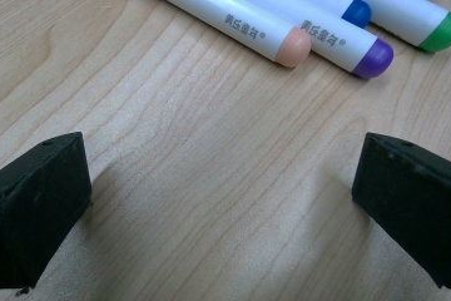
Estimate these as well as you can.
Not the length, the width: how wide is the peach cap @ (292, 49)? 0.012 metres
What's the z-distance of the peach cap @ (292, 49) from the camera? 0.105 metres
